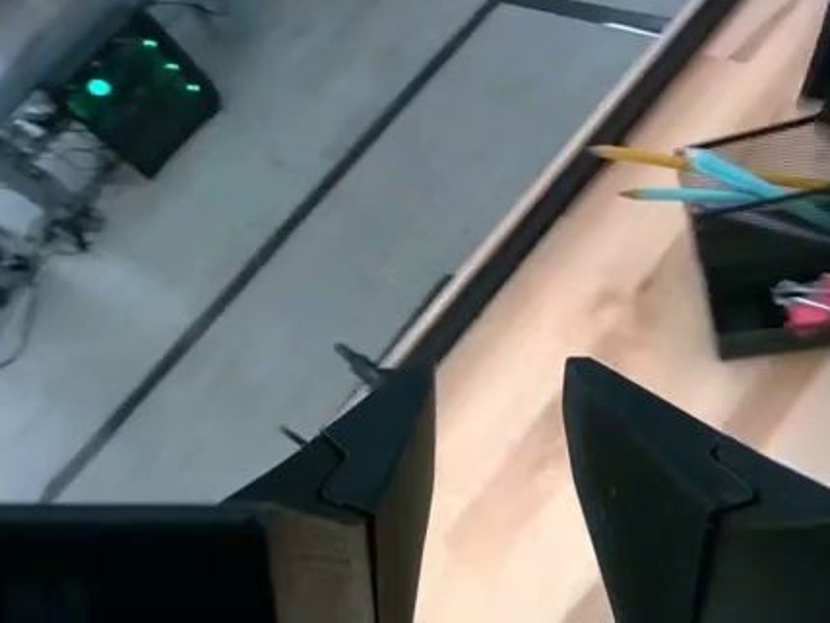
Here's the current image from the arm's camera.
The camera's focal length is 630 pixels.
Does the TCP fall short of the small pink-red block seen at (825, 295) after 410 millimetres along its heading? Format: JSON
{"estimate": false}
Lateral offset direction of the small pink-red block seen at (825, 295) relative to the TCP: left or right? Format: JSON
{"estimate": "right"}
